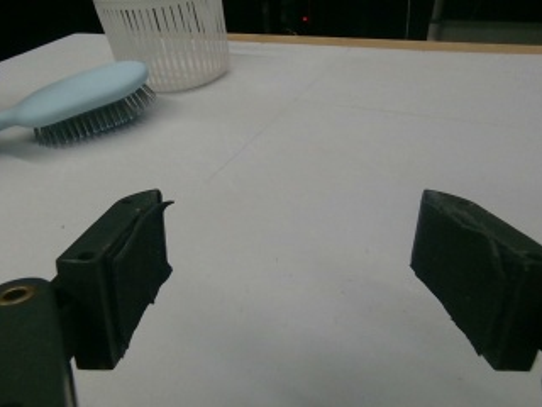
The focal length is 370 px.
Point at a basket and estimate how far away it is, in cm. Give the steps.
Position in the image: (165, 33)
Opposite edges: (110, 45), (227, 45)
Apparent size = 227 - 110 = 117 px
True size: about 11.6 cm
Depth = focal length * true size / apparent size = 370 * 11.6 / 117 = 36.7 cm
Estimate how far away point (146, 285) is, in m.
0.084
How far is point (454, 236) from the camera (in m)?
0.087
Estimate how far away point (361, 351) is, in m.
0.143
